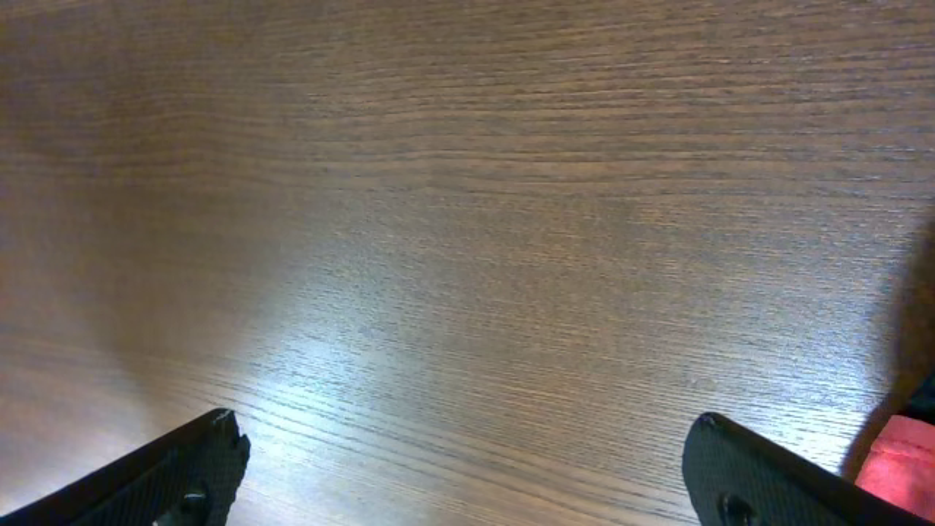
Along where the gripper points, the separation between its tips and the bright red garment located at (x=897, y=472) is 5.6 centimeters.
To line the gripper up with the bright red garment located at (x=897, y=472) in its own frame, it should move 16.2 centimeters to the right and 7.3 centimeters down.
